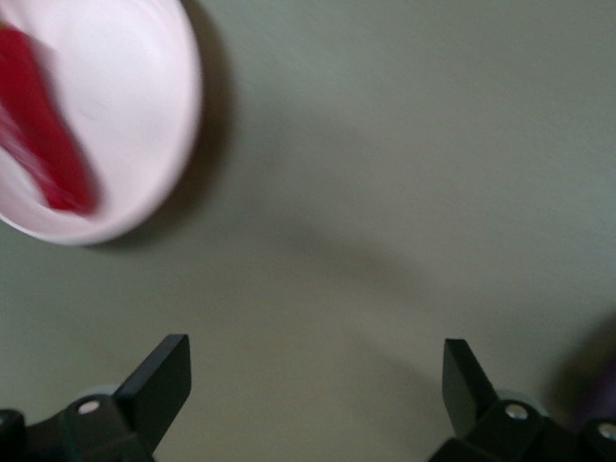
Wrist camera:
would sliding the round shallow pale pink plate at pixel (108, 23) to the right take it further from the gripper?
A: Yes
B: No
B
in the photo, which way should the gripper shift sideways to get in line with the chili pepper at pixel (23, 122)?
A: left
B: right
A
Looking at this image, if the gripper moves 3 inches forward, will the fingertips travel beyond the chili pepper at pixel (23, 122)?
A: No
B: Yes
A
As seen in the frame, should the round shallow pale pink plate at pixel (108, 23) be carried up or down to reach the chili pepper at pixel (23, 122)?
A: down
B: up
A
